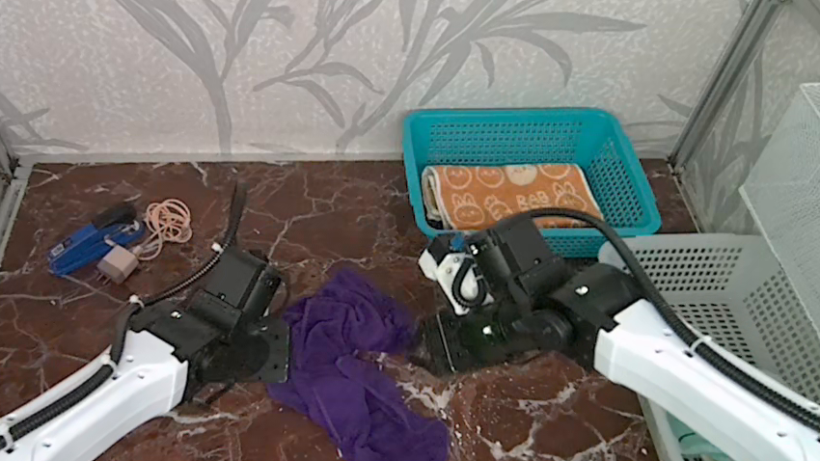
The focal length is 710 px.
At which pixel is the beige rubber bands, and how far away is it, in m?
(168, 220), 1.148 m
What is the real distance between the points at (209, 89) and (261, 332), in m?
0.537
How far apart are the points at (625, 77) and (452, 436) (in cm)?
66.6
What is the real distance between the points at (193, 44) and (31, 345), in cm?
51.4
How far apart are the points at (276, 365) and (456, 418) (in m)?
0.304
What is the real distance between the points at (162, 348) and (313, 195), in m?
0.645
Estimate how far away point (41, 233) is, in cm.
115.2
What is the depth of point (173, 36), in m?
1.099
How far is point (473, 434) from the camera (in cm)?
93.3
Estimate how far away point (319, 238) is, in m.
1.145
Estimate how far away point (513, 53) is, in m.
1.136
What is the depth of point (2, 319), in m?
1.046
